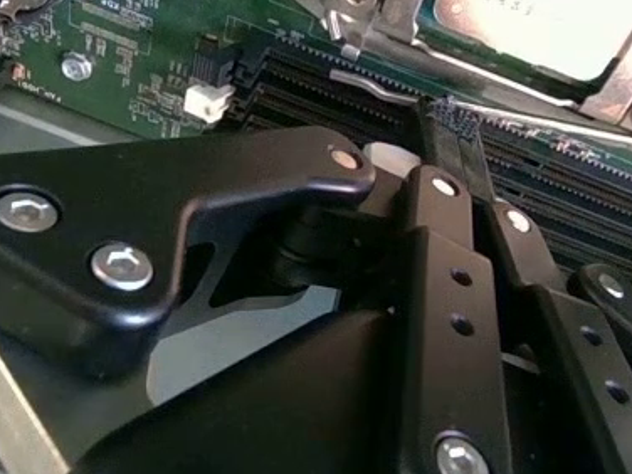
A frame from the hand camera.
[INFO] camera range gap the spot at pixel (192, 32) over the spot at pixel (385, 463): 10cm
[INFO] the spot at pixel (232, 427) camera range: 7cm
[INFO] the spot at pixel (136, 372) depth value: 8cm
